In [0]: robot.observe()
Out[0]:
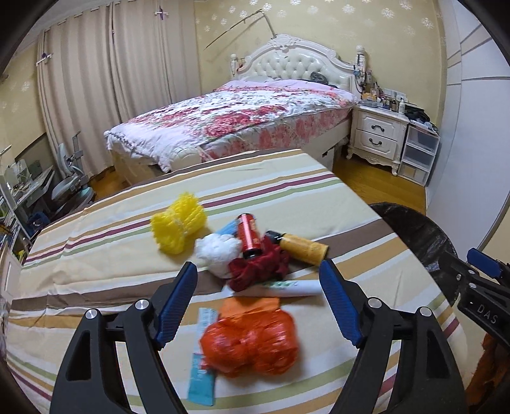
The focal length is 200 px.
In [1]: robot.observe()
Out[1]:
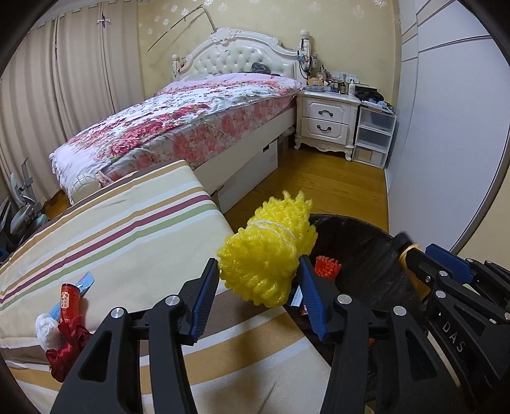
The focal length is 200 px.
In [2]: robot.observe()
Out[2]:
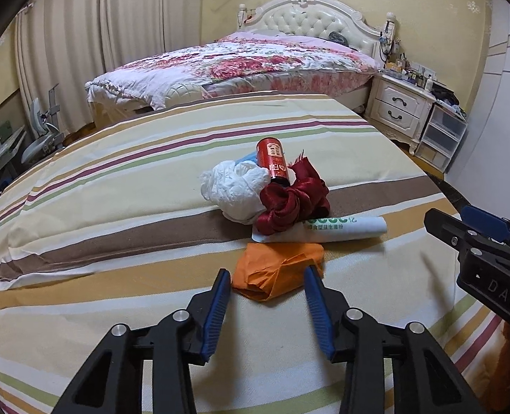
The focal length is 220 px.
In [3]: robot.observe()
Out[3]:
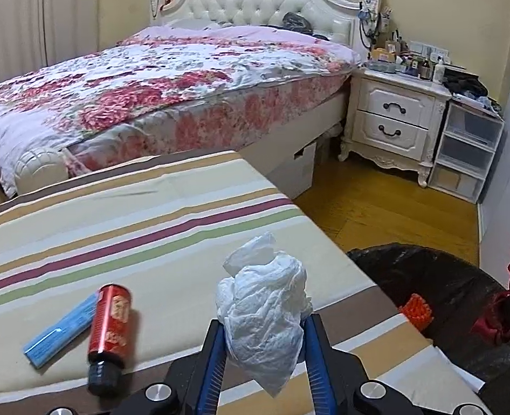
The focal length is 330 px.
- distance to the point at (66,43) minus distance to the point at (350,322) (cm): 215.8
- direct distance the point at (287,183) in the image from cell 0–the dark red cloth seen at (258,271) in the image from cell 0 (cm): 18.6
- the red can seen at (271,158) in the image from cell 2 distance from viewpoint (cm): 16.9
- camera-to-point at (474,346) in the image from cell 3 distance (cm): 31.1
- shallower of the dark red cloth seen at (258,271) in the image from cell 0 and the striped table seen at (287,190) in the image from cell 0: dark red cloth
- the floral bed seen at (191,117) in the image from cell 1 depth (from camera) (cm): 65.4
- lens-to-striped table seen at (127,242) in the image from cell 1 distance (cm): 18.2
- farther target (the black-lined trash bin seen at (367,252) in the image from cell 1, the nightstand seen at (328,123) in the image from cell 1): nightstand
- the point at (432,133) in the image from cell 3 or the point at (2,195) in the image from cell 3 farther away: point at (432,133) in the image from cell 3
